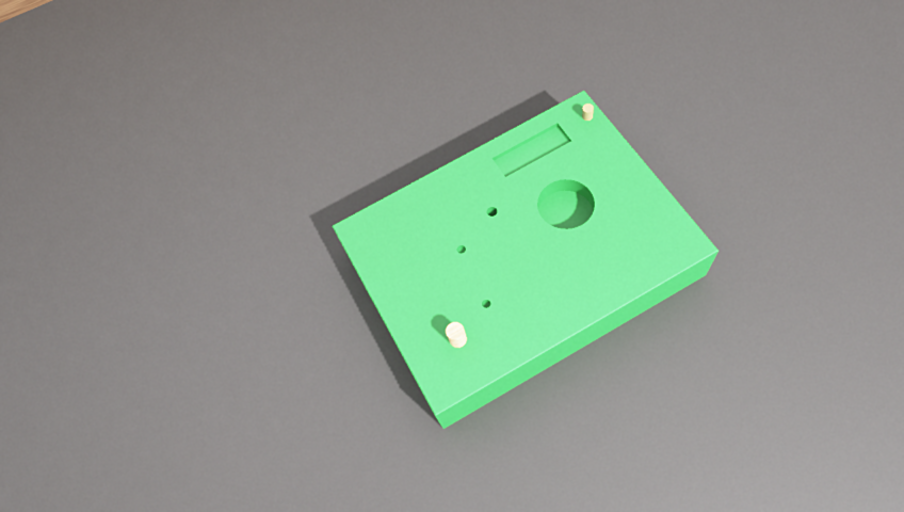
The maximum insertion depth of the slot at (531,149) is 0.3 centimeters.
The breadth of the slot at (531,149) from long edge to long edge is 1.4 centimeters.
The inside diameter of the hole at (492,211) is 0.5 centimeters.
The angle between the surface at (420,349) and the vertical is 90°.
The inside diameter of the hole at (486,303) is 0.4 centimeters.
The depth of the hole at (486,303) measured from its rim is 0.4 centimeters.
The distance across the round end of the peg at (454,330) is 0.8 centimeters.
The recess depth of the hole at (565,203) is 1.1 centimeters.
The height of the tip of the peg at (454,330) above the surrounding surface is 1.2 centimeters.
